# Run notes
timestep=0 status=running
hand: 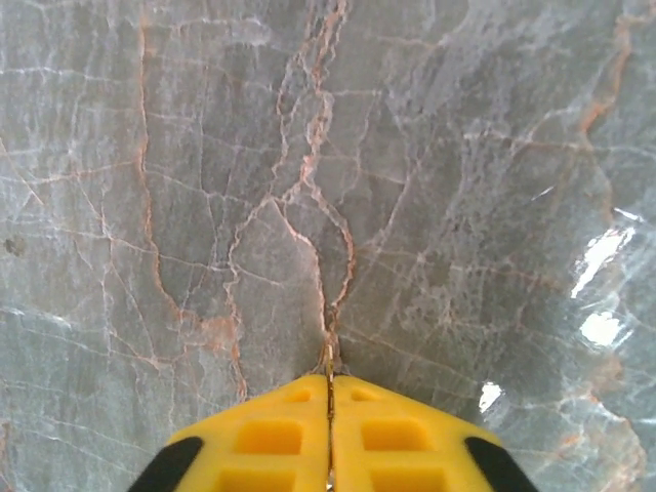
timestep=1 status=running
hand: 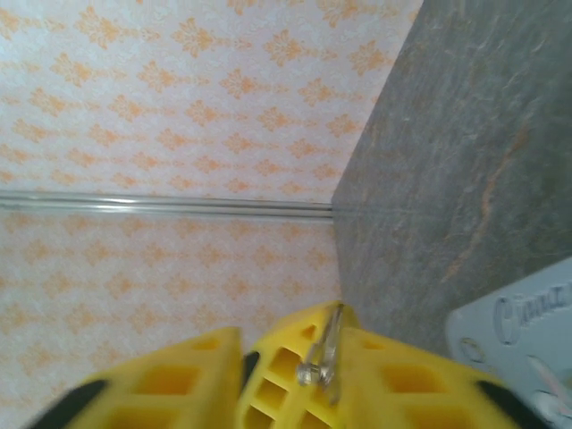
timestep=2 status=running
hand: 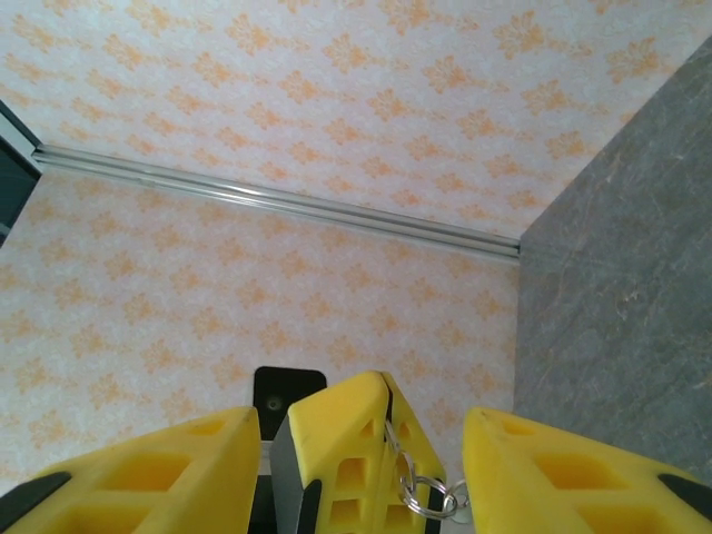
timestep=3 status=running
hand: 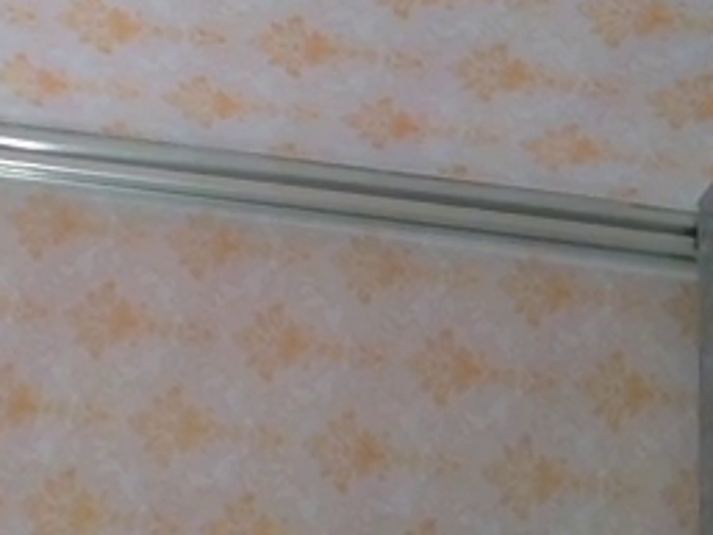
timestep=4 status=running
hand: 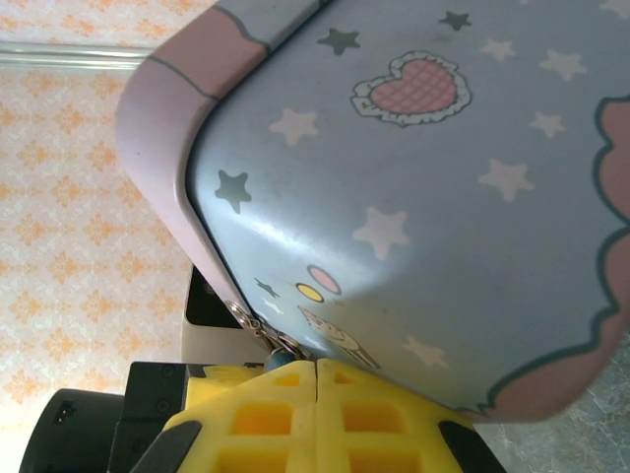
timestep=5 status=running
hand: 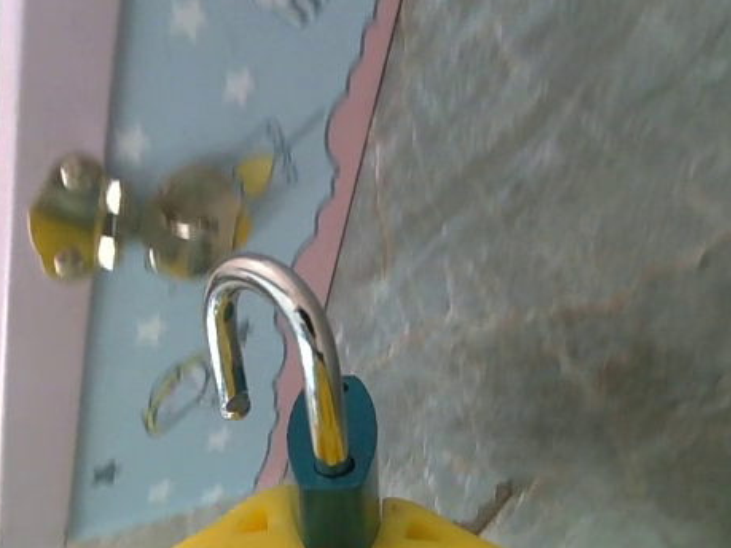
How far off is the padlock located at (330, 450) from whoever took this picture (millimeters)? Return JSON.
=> {"answer_mm": 72}
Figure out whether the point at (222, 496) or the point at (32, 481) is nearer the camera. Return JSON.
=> {"answer": "point at (32, 481)"}
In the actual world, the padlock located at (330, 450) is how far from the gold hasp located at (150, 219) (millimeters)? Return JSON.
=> {"answer_mm": 65}
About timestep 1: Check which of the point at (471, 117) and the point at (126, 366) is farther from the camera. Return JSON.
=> {"answer": "point at (471, 117)"}
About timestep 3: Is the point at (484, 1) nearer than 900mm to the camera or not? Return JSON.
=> {"answer": true}
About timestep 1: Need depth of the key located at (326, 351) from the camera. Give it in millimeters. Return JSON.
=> {"answer_mm": 126}
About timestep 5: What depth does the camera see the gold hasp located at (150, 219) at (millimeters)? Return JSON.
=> {"answer_mm": 116}
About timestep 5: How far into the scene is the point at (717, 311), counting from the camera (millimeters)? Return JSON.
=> {"answer_mm": 89}
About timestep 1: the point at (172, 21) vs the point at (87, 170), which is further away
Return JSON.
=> {"answer": "point at (87, 170)"}
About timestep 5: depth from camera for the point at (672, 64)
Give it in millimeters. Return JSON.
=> {"answer_mm": 93}
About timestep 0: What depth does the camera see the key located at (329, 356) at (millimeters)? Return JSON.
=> {"answer_mm": 88}
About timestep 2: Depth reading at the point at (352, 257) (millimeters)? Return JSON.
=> {"answer_mm": 831}
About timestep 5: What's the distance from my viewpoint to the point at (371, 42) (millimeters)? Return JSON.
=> {"answer_mm": 136}
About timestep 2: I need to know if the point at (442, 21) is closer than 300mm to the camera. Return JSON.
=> {"answer": false}
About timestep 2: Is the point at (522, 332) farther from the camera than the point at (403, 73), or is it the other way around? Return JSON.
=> {"answer": "point at (522, 332)"}
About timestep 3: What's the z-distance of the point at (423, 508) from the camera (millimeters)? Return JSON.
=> {"answer_mm": 731}
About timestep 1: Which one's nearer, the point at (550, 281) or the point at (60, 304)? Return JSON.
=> {"answer": "point at (550, 281)"}
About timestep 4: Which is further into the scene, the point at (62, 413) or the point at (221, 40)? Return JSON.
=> {"answer": "point at (62, 413)"}
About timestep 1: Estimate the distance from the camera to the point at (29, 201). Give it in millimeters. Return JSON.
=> {"answer_mm": 772}
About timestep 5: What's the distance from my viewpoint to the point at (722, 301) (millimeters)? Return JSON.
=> {"answer_mm": 88}
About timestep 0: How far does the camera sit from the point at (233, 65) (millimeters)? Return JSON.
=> {"answer_mm": 75}
